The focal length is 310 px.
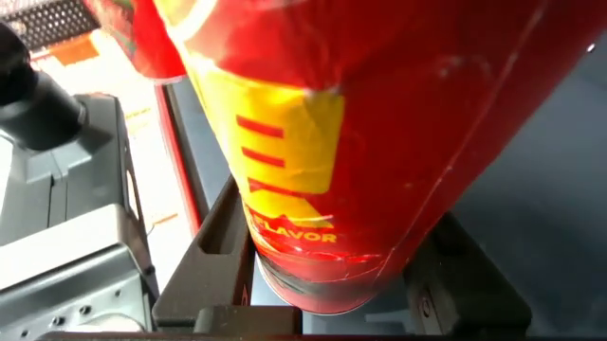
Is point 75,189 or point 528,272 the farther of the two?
point 75,189

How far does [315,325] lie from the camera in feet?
0.51

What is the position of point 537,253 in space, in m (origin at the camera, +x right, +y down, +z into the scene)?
(0.131, 0.047, 0.171)

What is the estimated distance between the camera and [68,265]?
0.956 ft

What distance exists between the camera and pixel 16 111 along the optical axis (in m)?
0.32

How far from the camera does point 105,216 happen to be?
0.32 meters

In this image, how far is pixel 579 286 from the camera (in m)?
0.16

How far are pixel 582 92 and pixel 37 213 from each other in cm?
50.2

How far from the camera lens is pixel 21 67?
12.50 inches

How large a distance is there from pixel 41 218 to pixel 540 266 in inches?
16.90

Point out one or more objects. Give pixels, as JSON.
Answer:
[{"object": "red can", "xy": [379, 152]}]

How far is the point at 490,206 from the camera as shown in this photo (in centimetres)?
18.8

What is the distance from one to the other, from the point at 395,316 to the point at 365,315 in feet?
0.05

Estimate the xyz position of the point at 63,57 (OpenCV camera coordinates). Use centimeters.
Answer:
(-43.6, -20.5, 55.9)

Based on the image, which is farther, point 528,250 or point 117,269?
point 117,269

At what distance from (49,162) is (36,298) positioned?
15.3 cm

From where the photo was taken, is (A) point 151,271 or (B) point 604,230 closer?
(B) point 604,230

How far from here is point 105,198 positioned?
0.33 meters
